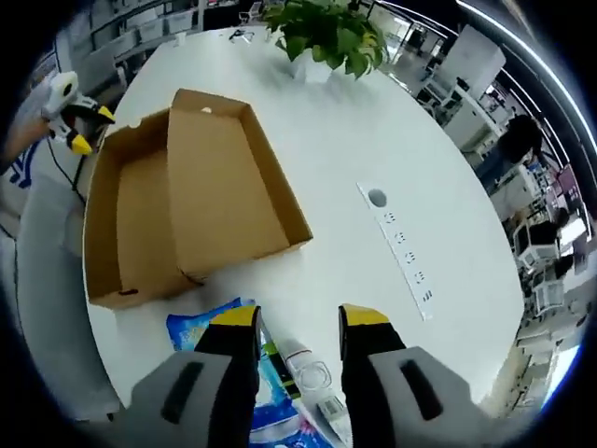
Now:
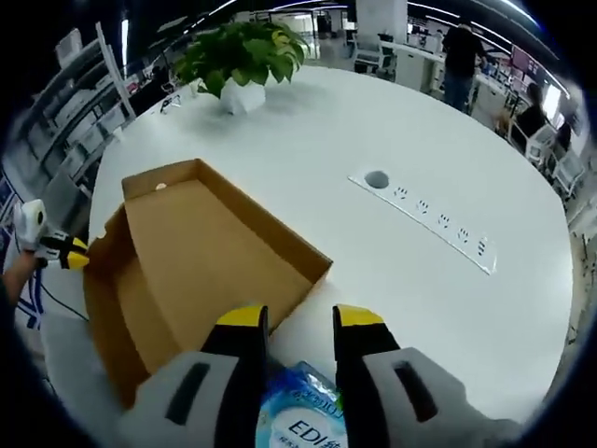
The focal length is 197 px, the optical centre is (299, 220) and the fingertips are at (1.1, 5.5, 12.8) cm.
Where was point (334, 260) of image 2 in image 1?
[314, 237]
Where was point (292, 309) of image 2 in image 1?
[264, 255]
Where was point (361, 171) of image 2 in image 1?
[369, 184]
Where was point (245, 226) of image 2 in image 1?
[260, 177]
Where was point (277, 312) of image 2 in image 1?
[252, 252]
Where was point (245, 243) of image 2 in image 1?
[255, 192]
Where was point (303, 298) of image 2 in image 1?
[277, 252]
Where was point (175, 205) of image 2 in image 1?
[213, 133]
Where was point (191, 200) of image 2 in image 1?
[227, 134]
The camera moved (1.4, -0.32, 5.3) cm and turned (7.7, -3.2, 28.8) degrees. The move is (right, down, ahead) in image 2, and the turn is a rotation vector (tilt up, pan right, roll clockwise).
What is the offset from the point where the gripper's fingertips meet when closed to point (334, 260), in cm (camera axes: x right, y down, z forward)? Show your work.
In image 1: (314, 237)
Lens distortion: small
With the camera's turn undone = (314, 237) rotated by (-7.7, 3.2, -28.8) degrees = (338, 251)
Shift in y = 251 - 260 = -9 px, too small to triangulate
Estimated depth ~ 23.7 cm
Right of the camera ~ 4.3 cm
Down from the camera ~ 5.0 cm
From the fingertips = (right, down, depth) - fingertips = (4.3, 5.0, 23.7) - (1.1, 5.5, 12.8) = (3.2, -0.5, 10.9) cm
Between the fingers? no
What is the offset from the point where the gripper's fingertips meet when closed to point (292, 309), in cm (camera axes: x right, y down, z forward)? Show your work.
In image 1: (264, 255)
Lens distortion: too large to triangulate
Estimated depth ~ 17.7 cm
Right of the camera ~ -0.7 cm
Down from the camera ~ 8.6 cm
From the fingertips = (right, down, depth) - fingertips = (-0.7, 8.6, 17.7) - (1.1, 5.5, 12.8) = (-1.8, 3.1, 4.9) cm
Between the fingers? no
